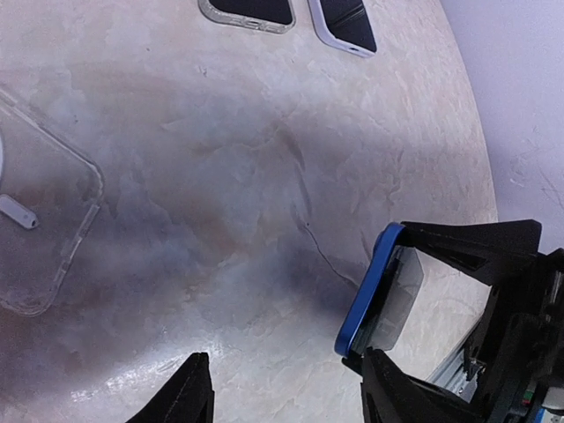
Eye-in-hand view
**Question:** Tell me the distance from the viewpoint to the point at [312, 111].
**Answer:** 21.6 centimeters

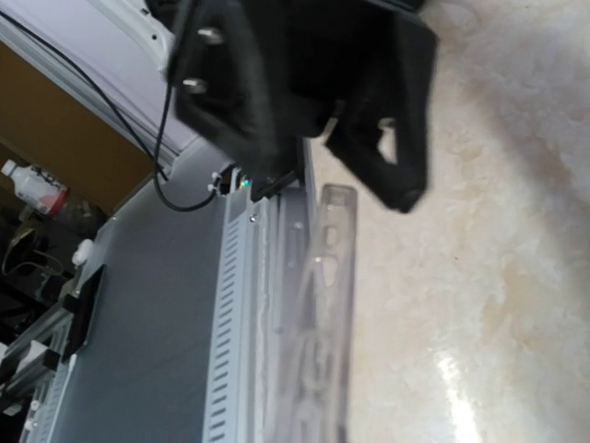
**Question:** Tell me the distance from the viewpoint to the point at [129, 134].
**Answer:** 76.0 centimeters

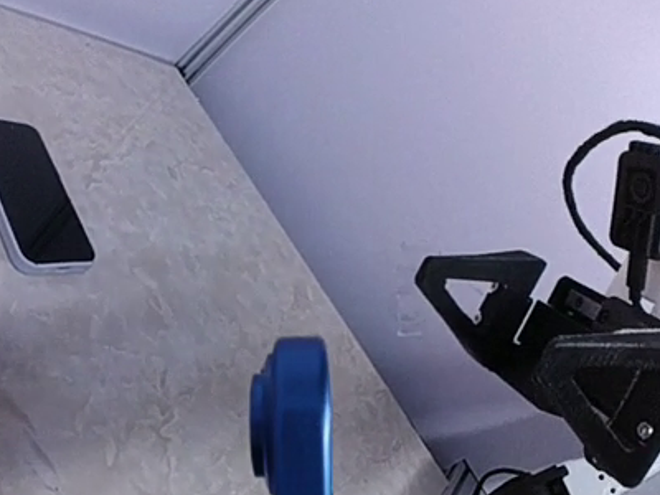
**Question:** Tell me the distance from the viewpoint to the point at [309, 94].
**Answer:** 84.4 centimeters

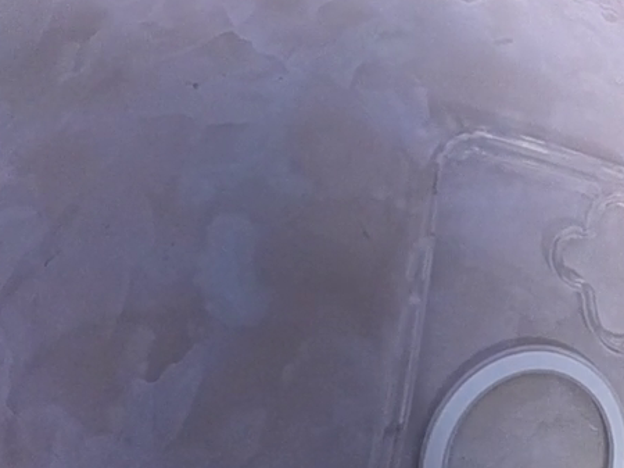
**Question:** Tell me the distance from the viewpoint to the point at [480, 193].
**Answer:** 11.8 centimeters

